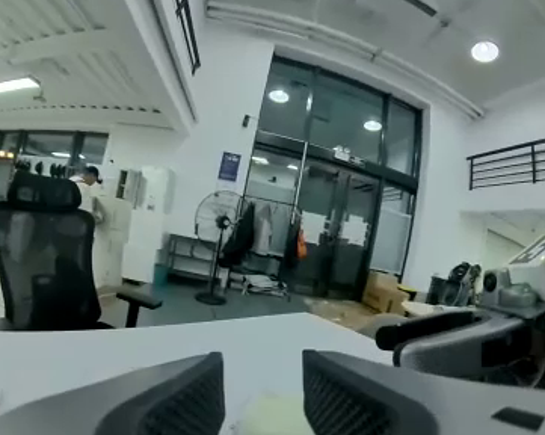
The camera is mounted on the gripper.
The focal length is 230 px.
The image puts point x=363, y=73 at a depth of 396 cm.
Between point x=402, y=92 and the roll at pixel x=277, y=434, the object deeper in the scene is point x=402, y=92.
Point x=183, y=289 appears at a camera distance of 286 cm.
